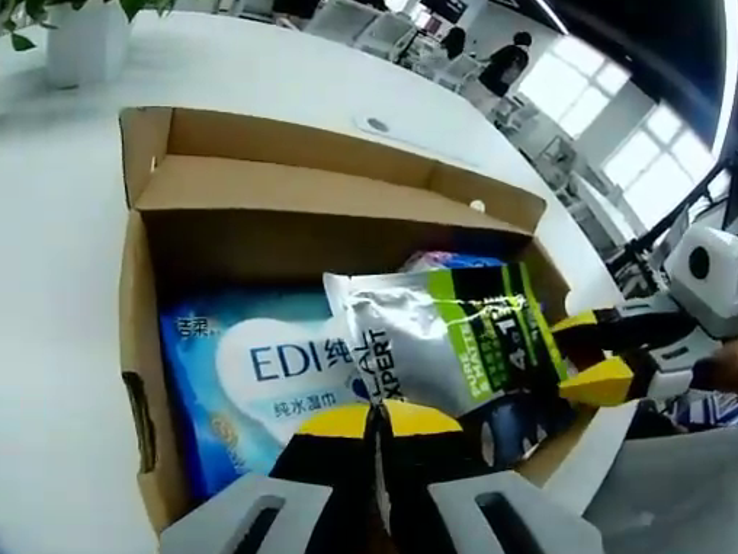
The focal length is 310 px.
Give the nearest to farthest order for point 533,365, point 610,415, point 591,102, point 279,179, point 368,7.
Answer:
point 533,365
point 279,179
point 610,415
point 368,7
point 591,102

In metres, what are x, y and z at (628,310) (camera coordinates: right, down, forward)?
(0.199, 0.028, 0.173)

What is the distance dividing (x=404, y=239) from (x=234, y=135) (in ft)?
0.55

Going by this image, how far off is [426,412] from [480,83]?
379.9cm

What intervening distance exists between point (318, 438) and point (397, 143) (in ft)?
1.44

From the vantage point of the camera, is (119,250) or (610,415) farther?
(610,415)

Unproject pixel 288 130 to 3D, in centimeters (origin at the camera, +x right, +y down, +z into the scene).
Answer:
(-7.2, -12.8, 24.1)

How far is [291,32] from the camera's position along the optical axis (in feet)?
2.12

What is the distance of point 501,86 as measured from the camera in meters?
2.89

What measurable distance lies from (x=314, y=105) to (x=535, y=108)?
4783mm

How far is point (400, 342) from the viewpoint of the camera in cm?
13.5

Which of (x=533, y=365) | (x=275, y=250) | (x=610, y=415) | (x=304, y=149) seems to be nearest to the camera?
(x=275, y=250)

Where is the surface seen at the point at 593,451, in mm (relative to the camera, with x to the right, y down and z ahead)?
(269, 217, 253)

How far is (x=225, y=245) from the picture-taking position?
0.13 meters

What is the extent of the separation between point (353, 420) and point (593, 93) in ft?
18.99

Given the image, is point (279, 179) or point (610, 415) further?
point (610, 415)

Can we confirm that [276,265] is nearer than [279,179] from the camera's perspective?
Yes

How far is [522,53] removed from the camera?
2.50m

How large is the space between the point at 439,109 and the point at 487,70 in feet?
9.77

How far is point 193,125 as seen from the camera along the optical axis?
19.5 cm

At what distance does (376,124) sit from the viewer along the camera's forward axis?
0.45 metres

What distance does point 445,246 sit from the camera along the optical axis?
7.88 inches

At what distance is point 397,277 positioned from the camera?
0.15 meters
